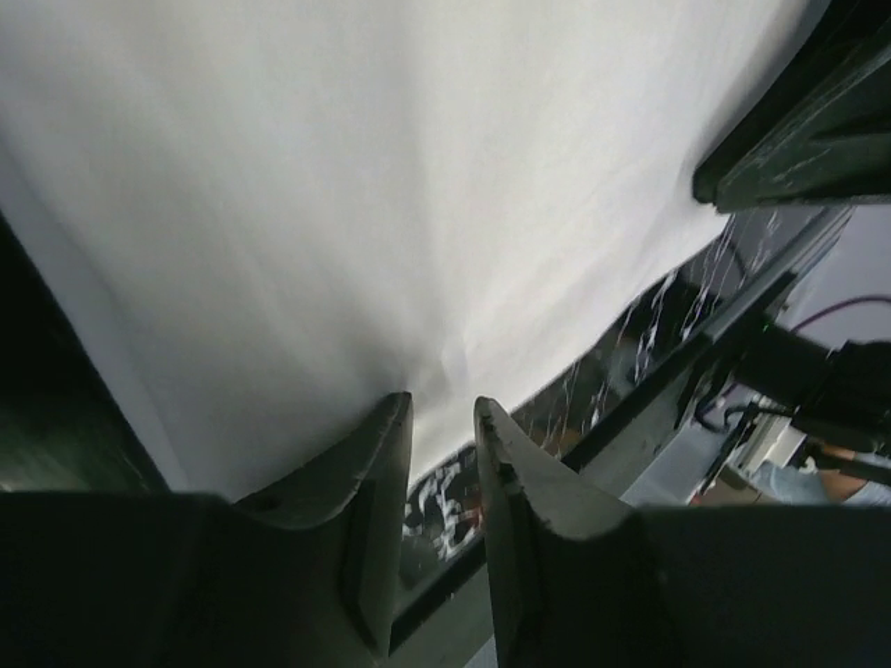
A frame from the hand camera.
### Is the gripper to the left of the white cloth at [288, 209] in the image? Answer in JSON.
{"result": false}

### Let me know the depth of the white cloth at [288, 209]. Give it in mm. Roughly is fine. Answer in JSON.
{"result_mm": 100}

